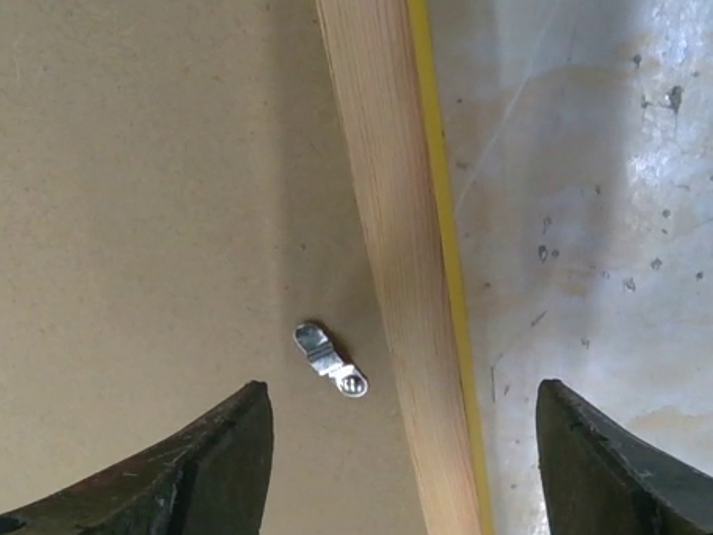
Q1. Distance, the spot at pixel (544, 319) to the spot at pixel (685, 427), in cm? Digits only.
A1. 5.0

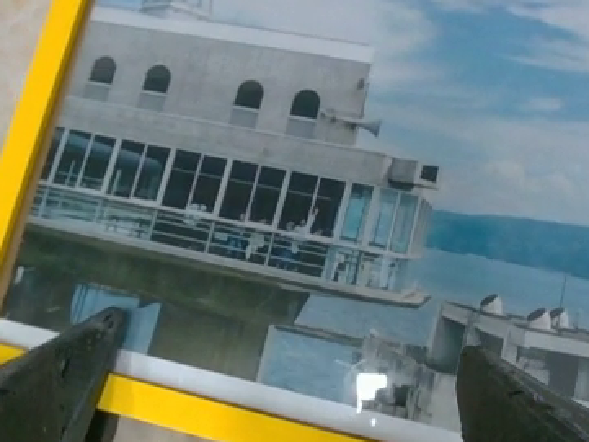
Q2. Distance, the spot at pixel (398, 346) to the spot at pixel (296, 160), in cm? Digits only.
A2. 12.5

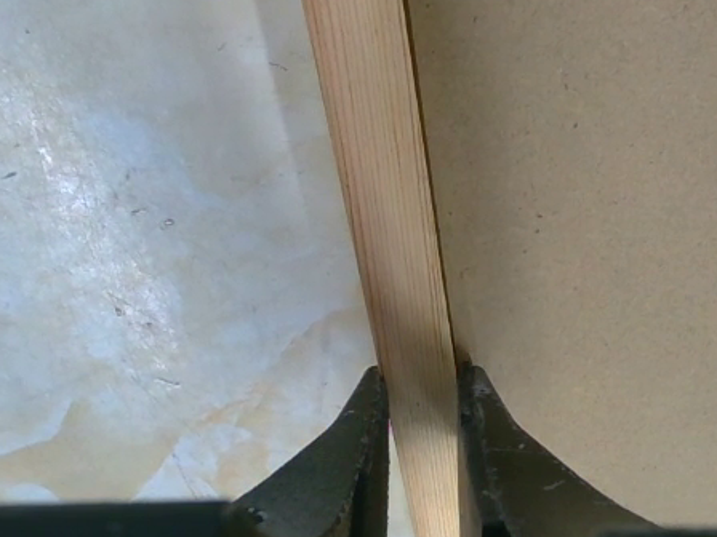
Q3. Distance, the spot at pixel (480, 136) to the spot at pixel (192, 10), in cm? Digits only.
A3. 5.7

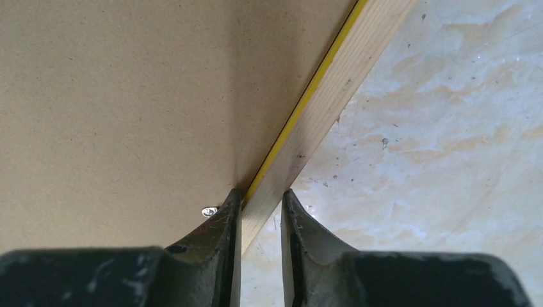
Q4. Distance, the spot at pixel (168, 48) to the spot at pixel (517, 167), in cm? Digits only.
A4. 18.7

